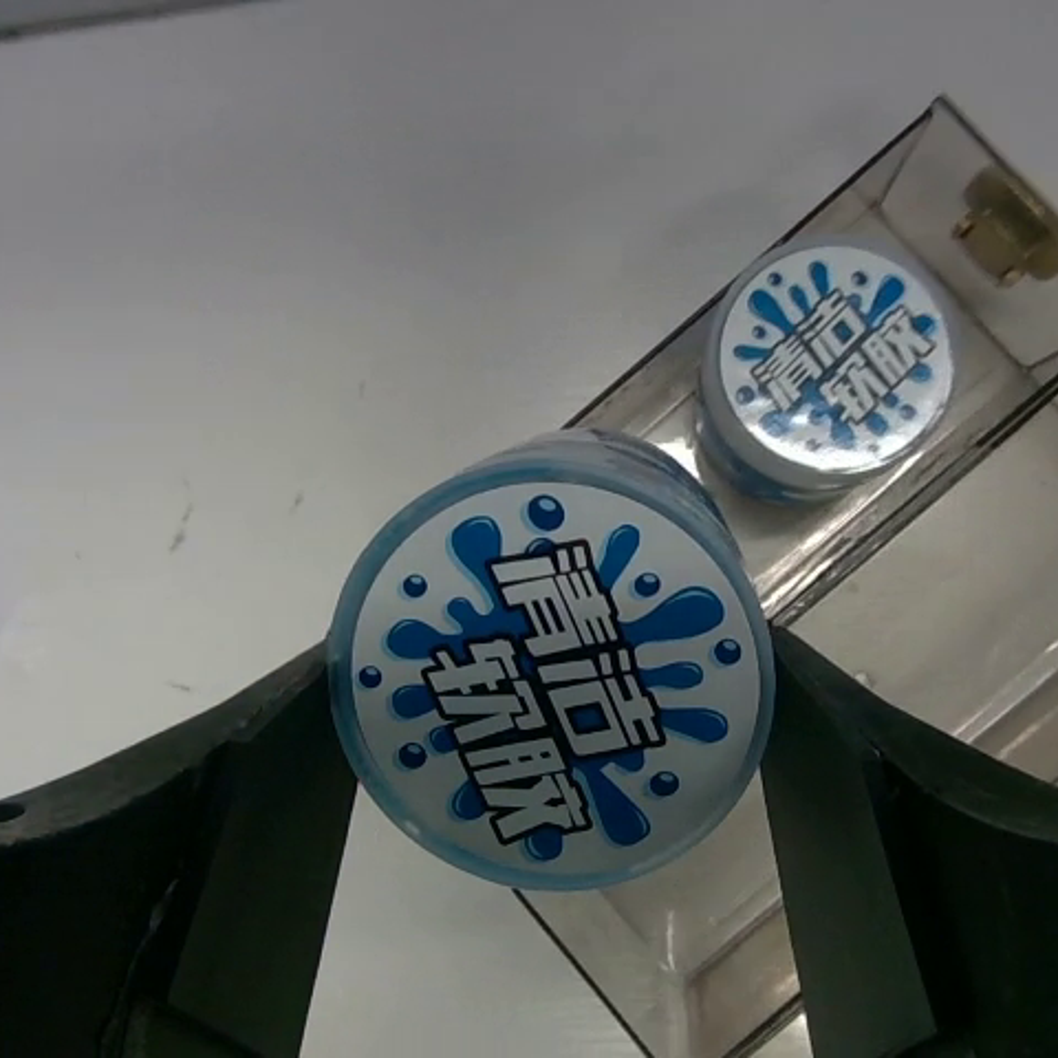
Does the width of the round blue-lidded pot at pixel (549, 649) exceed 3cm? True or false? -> True
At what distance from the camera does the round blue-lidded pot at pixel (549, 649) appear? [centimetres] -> 11.7cm
